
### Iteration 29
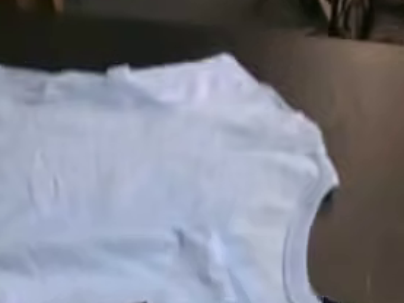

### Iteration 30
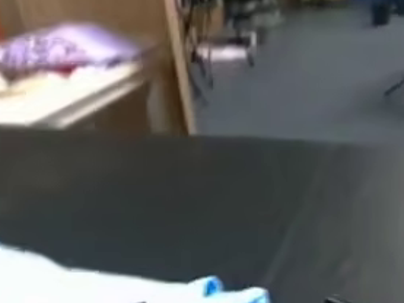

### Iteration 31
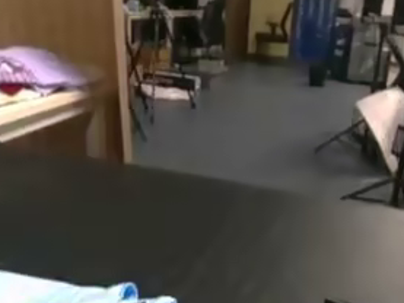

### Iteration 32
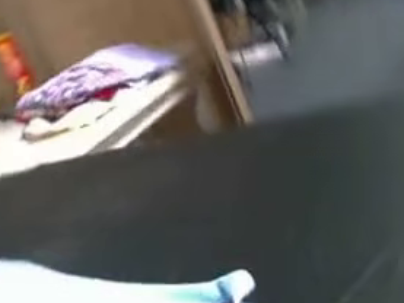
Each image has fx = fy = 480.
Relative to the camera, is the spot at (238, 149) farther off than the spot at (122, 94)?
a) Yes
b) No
b
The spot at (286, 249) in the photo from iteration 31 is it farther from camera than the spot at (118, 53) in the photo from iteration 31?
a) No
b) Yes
a
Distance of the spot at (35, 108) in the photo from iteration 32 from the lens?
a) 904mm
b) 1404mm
a
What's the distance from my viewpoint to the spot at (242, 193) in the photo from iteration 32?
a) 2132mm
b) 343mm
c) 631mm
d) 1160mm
b
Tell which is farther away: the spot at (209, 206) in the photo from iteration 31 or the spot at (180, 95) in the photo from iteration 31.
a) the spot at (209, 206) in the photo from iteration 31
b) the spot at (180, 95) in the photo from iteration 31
b
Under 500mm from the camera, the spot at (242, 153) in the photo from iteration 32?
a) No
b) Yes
b
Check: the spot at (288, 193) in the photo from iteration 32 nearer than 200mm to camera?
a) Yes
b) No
b
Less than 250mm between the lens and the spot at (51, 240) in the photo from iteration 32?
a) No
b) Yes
a
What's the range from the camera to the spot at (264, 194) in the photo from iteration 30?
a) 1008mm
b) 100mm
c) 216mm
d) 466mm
d
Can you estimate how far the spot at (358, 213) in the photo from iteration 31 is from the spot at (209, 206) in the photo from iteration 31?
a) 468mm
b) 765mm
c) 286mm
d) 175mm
d
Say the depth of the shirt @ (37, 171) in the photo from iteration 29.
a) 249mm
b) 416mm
b
